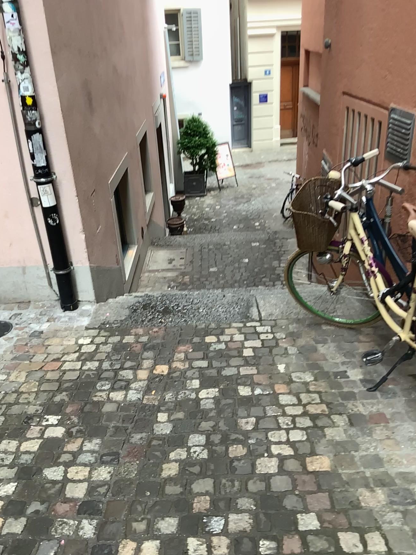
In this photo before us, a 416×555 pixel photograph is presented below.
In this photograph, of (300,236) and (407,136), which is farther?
(407,136)

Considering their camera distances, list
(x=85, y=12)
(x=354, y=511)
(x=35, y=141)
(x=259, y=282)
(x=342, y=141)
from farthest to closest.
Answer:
(x=259, y=282), (x=342, y=141), (x=85, y=12), (x=35, y=141), (x=354, y=511)

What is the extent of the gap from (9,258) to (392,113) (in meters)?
2.91

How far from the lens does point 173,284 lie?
4644mm

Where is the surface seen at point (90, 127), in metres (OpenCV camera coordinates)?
(-0.93, -1.18, 3.99)

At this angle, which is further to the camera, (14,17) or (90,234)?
(90,234)

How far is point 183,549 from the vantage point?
186 cm

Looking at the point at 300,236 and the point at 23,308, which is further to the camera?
the point at 23,308

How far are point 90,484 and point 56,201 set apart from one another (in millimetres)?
2049

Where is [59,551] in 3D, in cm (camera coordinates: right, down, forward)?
(-55, 101, 188)

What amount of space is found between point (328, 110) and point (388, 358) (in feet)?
8.81

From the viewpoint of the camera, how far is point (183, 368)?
10.1ft

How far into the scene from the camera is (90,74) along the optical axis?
3935 millimetres

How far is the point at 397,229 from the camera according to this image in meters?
3.33

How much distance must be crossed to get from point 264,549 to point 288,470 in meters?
0.41

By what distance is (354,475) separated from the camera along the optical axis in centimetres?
215

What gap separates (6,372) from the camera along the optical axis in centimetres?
306

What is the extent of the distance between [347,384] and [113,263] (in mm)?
2642

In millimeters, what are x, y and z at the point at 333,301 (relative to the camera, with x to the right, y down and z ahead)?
(911, 173, 3679)

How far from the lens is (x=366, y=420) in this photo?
248cm

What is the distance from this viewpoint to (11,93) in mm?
3208

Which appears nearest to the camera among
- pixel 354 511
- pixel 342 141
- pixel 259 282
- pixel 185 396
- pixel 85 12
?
pixel 354 511

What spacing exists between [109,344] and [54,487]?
1299 millimetres
